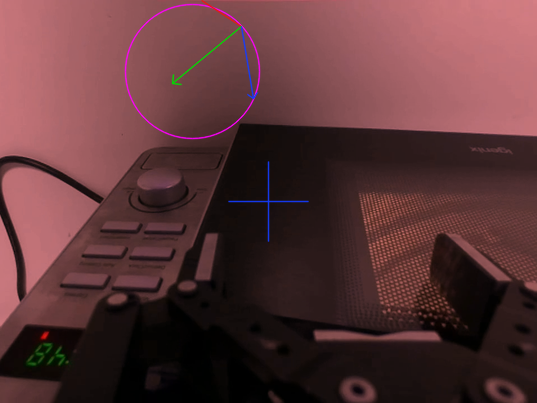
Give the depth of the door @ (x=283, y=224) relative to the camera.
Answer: 20.3 centimeters
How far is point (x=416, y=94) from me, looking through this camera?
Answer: 29.0 centimeters
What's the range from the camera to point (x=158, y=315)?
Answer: 10.9 centimeters
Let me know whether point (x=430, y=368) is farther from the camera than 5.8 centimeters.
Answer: Yes
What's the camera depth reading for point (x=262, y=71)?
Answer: 28.9 centimeters
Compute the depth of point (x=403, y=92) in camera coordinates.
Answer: 28.9 centimeters
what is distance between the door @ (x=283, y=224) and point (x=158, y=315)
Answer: 10.4 centimeters
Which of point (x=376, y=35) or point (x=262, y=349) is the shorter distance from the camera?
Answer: Point (x=262, y=349)
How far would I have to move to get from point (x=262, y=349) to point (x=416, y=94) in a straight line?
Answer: 25.9 centimeters
